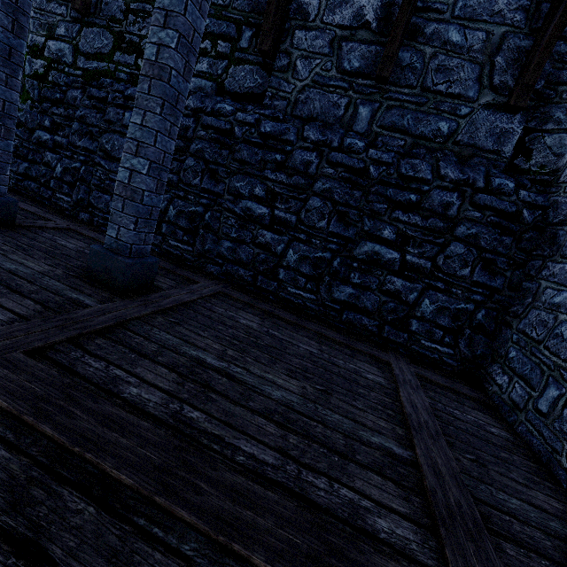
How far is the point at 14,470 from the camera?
1.18 metres

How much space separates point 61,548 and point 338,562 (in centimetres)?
108

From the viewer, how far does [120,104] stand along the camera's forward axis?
546 centimetres

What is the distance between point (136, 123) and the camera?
2.94 metres

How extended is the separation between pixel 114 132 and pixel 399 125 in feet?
17.2

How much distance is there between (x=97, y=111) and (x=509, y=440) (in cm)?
843

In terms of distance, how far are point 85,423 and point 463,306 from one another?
14.9 feet

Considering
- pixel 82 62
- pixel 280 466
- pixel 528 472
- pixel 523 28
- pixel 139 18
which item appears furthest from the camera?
pixel 82 62

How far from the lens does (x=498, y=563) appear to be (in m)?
1.47

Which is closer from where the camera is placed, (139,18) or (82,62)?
(139,18)

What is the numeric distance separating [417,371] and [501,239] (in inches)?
88.3

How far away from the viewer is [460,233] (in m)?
4.11

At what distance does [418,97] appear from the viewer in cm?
440

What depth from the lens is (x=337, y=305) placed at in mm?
4617

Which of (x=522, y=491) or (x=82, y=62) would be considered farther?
(x=82, y=62)

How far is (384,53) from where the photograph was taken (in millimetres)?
4172

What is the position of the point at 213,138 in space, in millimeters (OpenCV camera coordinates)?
(-1204, -2507, 4906)

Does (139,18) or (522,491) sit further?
(139,18)

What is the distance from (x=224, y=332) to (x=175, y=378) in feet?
3.39

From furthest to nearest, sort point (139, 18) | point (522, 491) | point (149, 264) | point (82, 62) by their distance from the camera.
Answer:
1. point (82, 62)
2. point (139, 18)
3. point (149, 264)
4. point (522, 491)

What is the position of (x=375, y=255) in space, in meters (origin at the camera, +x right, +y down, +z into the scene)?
(1.42, -0.43, 4.39)

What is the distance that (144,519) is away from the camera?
1.16m

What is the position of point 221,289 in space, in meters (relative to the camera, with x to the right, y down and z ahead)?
(-0.98, 0.09, 4.44)
